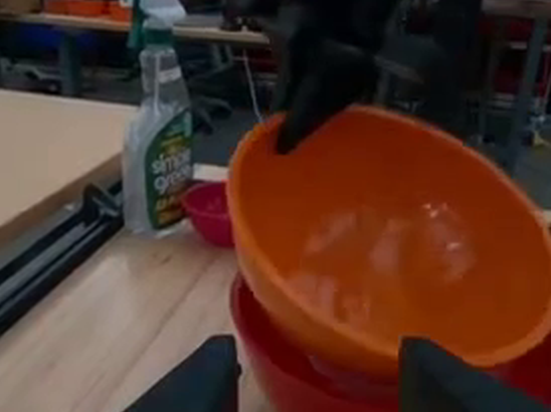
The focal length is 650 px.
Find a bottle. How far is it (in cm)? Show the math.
Pixel: (159, 133)
Edge pixels: (157, 21), (157, 236)
Span in pixels = 236 - 21 = 215 px
Actual span ≈ 24.1 cm
Depth = focal length × actual span / span in pixels = 650 × 24.1 / 215 = 72.9 cm
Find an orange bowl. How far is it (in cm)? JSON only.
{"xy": [397, 244], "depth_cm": 46.7}
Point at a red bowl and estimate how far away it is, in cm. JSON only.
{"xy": [204, 201], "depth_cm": 79.6}
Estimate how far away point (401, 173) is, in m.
0.473
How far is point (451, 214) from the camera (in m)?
0.463
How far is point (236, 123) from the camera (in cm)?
375.5
